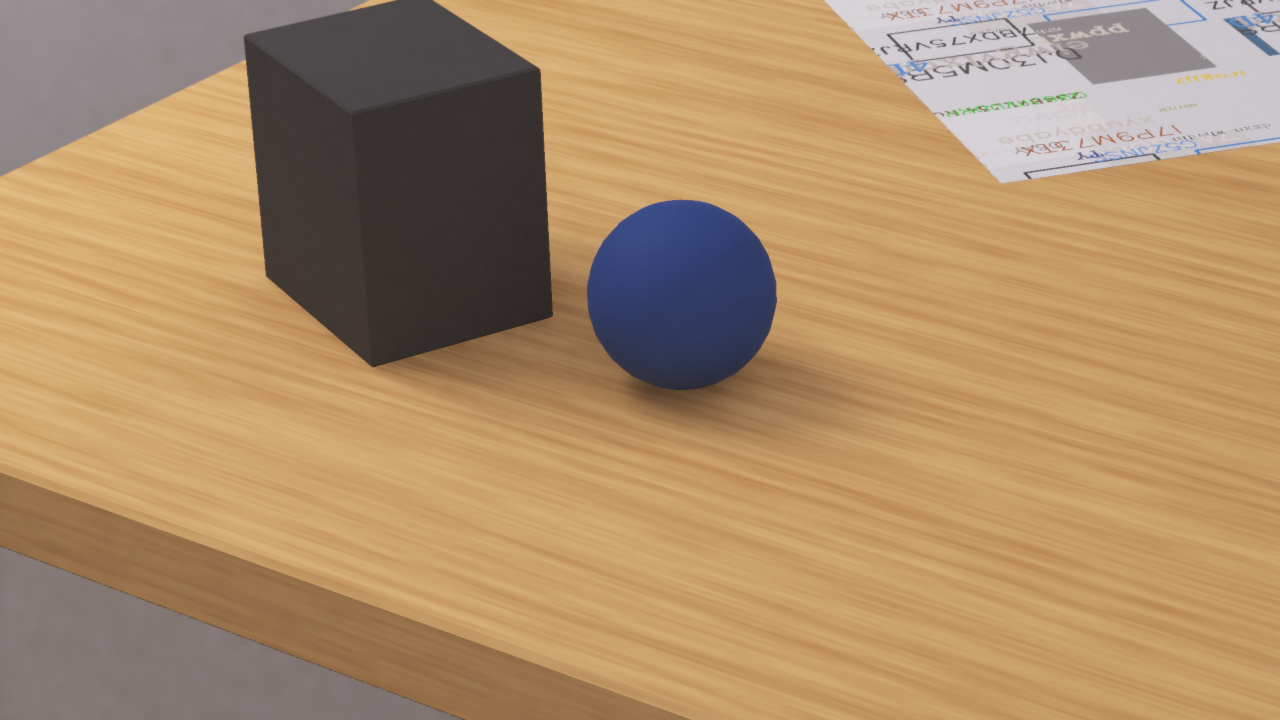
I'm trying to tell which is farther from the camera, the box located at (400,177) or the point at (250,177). The point at (250,177)
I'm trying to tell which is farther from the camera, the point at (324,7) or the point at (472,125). The point at (324,7)
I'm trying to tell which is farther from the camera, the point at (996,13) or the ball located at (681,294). The point at (996,13)
